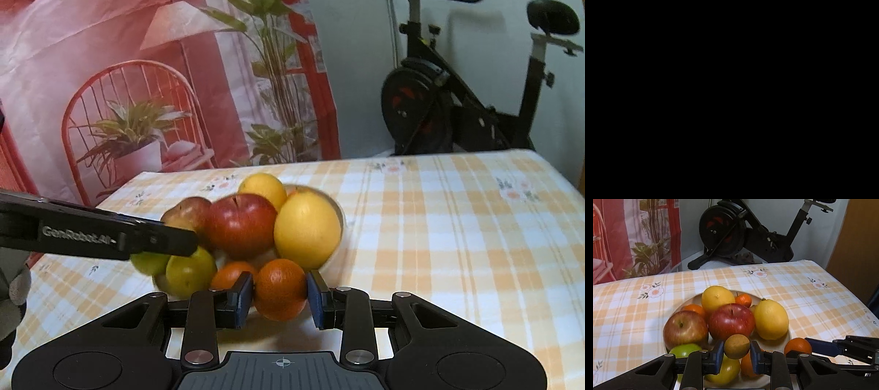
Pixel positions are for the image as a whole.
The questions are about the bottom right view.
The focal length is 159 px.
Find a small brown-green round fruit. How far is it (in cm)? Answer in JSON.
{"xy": [736, 346], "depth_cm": 13.7}
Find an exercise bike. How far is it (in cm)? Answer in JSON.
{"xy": [752, 226], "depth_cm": 109.8}
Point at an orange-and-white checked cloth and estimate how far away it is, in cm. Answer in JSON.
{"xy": [813, 298], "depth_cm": 36.1}
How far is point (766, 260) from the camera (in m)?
1.231
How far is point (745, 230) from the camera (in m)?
1.147
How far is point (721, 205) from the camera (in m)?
1.083
